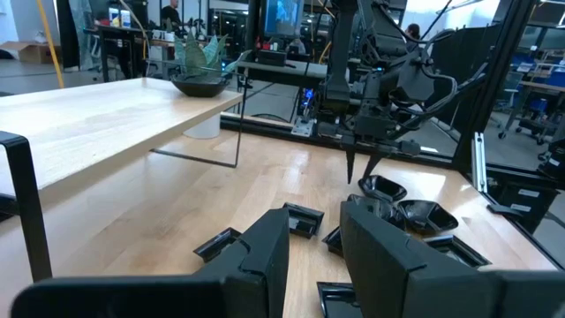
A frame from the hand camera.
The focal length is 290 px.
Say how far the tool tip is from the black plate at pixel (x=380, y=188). roughly 16.9 inches
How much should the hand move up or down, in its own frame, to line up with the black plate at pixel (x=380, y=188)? 6.4 inches down
